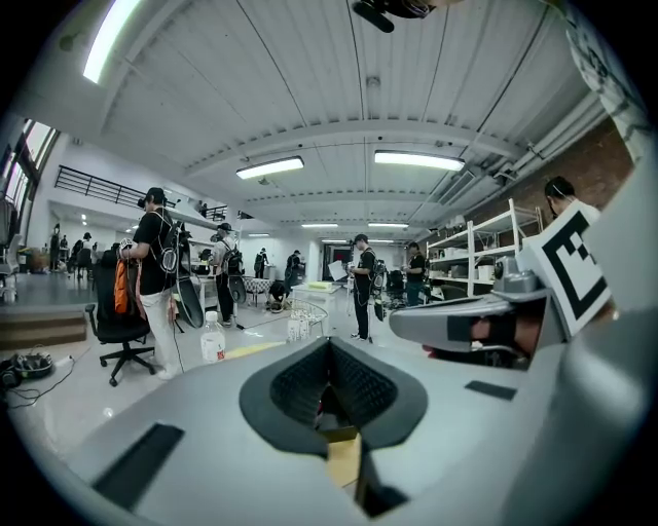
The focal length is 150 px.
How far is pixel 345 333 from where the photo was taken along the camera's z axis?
100.68 inches

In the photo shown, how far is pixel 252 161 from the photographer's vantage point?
225.2cm

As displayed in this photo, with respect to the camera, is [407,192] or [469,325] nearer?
[469,325]

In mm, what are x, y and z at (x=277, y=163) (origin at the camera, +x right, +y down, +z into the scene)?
(-735, -1402, 1931)

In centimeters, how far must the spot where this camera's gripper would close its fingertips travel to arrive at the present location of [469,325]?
9.3

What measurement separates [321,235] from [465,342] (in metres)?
4.870

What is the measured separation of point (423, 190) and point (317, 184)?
7.681 ft

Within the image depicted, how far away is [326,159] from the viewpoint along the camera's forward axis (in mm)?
2318

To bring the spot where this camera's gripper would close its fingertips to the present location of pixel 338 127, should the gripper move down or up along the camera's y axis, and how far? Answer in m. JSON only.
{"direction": "up", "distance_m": 1.692}

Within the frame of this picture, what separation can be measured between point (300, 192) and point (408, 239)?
3523 mm

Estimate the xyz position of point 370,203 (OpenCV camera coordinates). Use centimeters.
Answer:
(108.7, -153.1, 384.2)

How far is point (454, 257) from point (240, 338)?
402.3 centimetres

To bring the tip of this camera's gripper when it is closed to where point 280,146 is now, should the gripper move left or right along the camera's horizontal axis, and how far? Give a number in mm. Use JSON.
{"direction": "left", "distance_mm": 676}

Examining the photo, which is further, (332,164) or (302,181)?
(302,181)

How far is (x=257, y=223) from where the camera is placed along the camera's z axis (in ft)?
16.084

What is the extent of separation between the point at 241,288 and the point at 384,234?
13.421 feet

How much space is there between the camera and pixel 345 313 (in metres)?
3.620

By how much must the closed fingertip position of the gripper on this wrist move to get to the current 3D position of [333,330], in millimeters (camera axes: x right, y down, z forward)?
(75, 1166, 2538)

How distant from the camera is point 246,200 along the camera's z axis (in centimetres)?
393.7

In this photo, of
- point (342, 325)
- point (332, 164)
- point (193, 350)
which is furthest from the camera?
point (342, 325)

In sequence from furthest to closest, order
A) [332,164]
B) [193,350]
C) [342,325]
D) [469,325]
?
[342,325] > [332,164] > [193,350] > [469,325]

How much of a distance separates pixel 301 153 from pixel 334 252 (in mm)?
3001

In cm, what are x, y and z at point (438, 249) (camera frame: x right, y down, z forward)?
(295.1, -35.8, 368.2)

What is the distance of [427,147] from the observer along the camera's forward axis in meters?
1.734

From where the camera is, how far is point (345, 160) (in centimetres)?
232.4

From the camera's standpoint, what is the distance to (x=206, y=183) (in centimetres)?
275.7

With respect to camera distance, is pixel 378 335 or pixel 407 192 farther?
pixel 407 192
